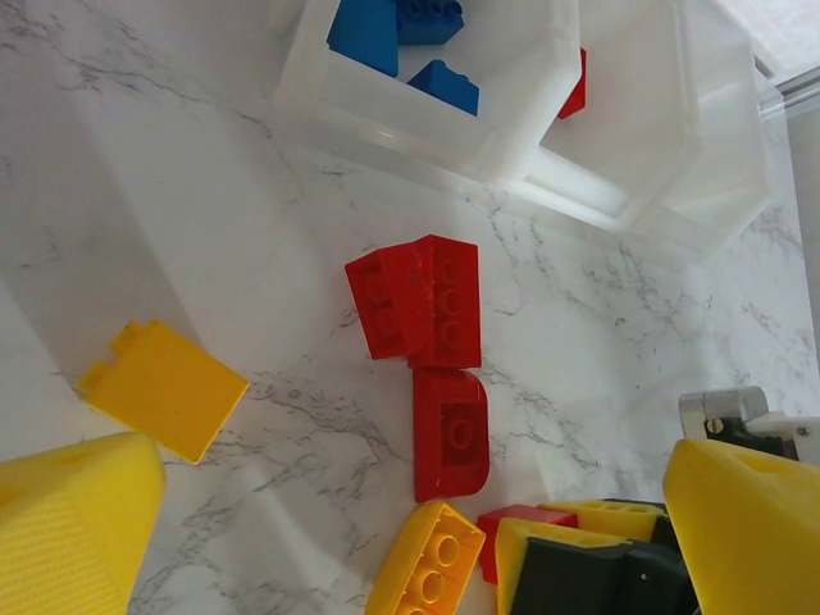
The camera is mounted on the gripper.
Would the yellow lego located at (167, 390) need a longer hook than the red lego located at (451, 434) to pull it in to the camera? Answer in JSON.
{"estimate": "no"}

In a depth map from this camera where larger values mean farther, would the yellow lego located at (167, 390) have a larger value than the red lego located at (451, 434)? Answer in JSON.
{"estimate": "no"}

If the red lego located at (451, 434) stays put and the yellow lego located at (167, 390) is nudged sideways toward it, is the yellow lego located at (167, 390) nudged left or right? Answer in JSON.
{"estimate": "right"}

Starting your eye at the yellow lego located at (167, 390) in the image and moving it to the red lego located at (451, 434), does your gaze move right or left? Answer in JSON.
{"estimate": "right"}

